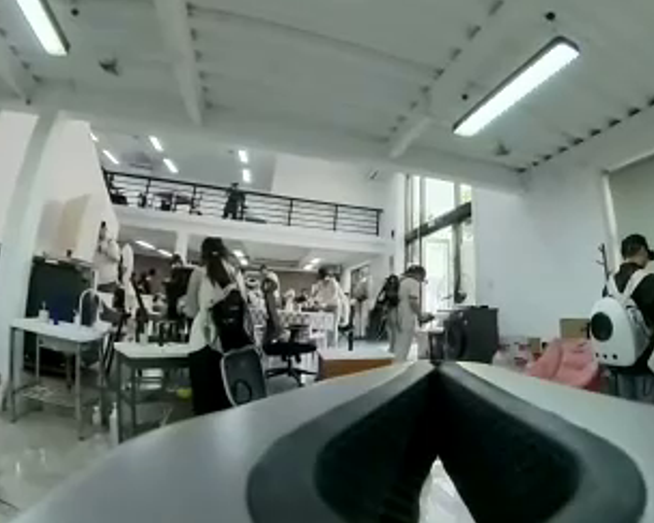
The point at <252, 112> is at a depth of 311.5 cm.
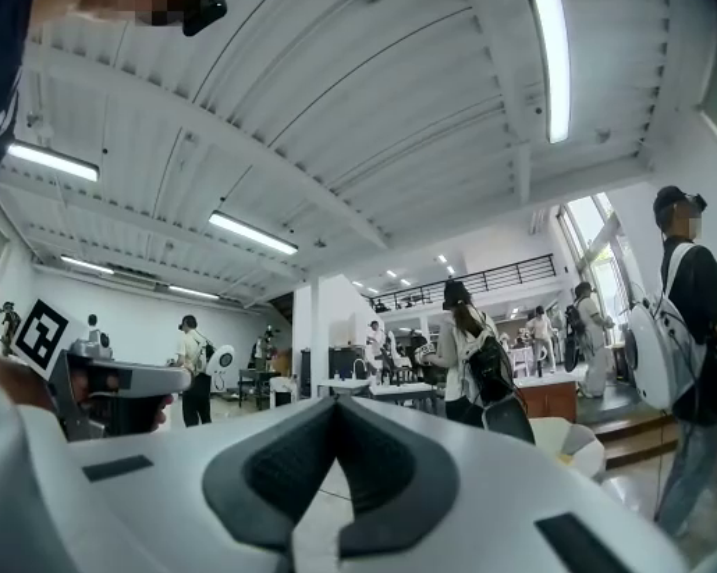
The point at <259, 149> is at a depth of 152.5 cm.
